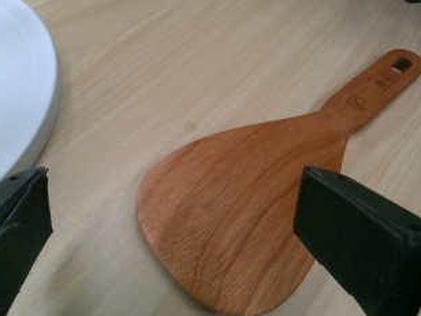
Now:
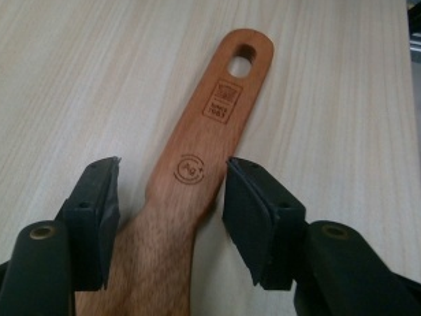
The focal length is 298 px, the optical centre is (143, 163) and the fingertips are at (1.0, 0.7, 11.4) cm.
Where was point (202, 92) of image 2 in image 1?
[371, 71]
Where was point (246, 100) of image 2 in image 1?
[400, 84]
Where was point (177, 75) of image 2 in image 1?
[348, 63]
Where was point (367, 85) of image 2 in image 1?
out of view
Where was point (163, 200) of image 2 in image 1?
[334, 111]
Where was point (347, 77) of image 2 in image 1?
out of view
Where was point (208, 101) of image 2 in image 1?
[374, 76]
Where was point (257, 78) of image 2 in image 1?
[411, 76]
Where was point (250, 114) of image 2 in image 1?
[402, 91]
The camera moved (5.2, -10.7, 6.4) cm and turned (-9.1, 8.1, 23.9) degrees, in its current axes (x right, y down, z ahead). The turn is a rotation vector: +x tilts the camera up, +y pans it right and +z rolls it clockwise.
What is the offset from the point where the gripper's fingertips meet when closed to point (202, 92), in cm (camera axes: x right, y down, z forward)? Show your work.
Match in image 1: (371, 71)
Lens distortion: small
Without the rotation = (371, 71) rotated by (9.1, -8.1, -23.9) degrees = (263, -51)
Shift in y = -51 − 92 = -143 px
Pixels from centre = -51 − 163 = -214 px
Depth = (focal length × move down − pixels from centre × move ahead) / shift = (298 × (-10.7) − (-214) × 6.4) / (-143) = (-3188.6 − (-1369.6)) / (-143) = -1819 / (-143) = 12.7 cm
Right of the camera = (x − centre x) × depth / focal length = (202 − 143) × 12.7 / 298 = 2.5 cm
Down from the camera = (y − centre y) × depth / focal length = (92 − 163) × 12.7 / 298 = -3.0 cm
Offset = (right, down, depth) − fingertips = (2.5, -3.0, 12.7) − (1.0, 0.7, 11.4) = (1.5, -3.7, 1.3) cm
Is that point where the fingertips would close? no
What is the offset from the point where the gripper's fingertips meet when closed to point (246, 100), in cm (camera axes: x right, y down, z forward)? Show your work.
Match in image 1: (400, 84)
Lens distortion: small
Without the rotation = (400, 84) rotated by (9.1, -8.1, -23.9) degrees = (292, -47)
Shift in y = -47 − 100 = -147 px
Pixels from centre = -47 − 163 = -210 px
Depth = (focal length × move down − pixels from centre × move ahead) / shift = (298 × (-10.7) − (-210) × 6.4) / (-147) = (-3188.6 − (-1344)) / (-147) = -1844.6 / (-147) = 12.5 cm
Right of the camera = (x − centre x) × depth / focal length = (246 − 143) × 12.5 / 298 = 4.3 cm
Down from the camera = (y − centre y) × depth / focal length = (100 − 163) × 12.5 / 298 = -2.6 cm
Offset = (right, down, depth) − fingertips = (4.3, -2.6, 12.5) − (1.0, 0.7, 11.4) = (3.3, -3.3, 1.1) cm
Is that point where the fingertips would close? no
